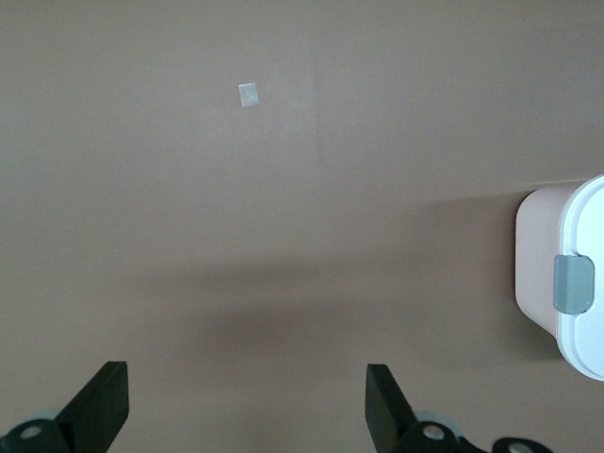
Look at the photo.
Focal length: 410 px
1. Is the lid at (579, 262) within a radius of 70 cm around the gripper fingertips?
Yes.
